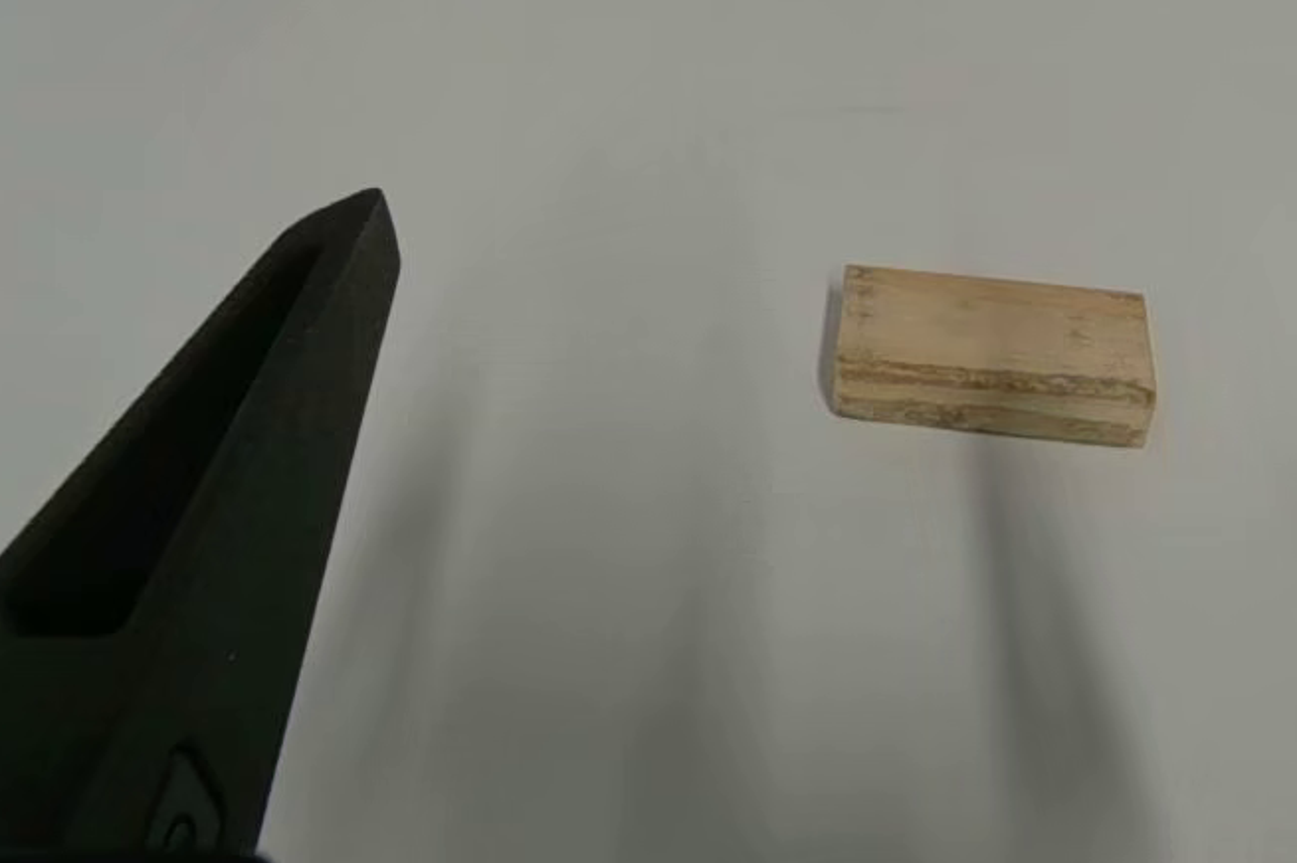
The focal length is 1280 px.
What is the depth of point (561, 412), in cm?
24.7
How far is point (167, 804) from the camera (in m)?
0.073
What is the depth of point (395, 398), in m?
0.248
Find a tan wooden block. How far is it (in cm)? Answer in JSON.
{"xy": [977, 355], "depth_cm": 24.1}
